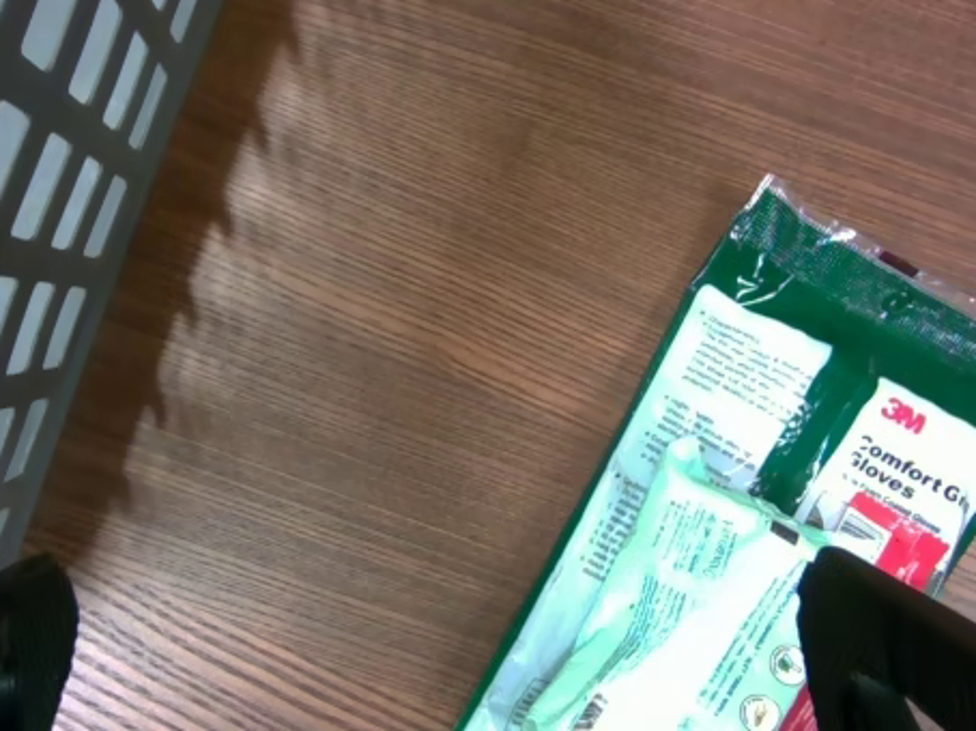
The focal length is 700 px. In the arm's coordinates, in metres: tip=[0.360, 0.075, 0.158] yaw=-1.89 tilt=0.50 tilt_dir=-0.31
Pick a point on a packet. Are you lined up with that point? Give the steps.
Packet: pixel (854, 385)
Where the gripper would land: (437, 453)
Error right in the picture ≈ 0.152 m
Error up in the picture ≈ 0.027 m
Picture right, in the arm's axes = (cos(yaw), sin(yaw)) = (cos(-1.89), sin(-1.89)) = (-0.314, -0.949)
Picture up, in the arm's axes = (-sin(yaw), cos(yaw)) = (0.949, -0.314)
Move = error right × picture right + error up × picture up = 0.152 × (-0.314, -0.949) + 0.027 × (0.949, -0.314) = (-0.022, -0.153) m
Goal = tip + move = (0.360, 0.075) + (-0.022, -0.153) = (0.338, -0.078) m
Distance to move = √((-0.022)² + (-0.153)²) = 0.155 m
Lined up (within 0.02 m)? 0.155 ≥ 0.02, so no
